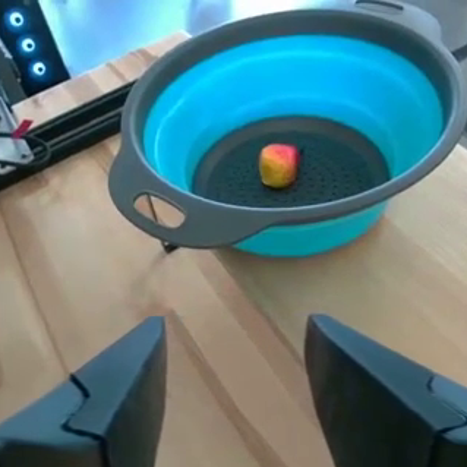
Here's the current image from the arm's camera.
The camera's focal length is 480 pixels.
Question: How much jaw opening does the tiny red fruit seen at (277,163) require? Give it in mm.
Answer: roughly 27 mm

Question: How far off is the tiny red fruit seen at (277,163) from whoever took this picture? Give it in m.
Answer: The depth is 0.325 m.

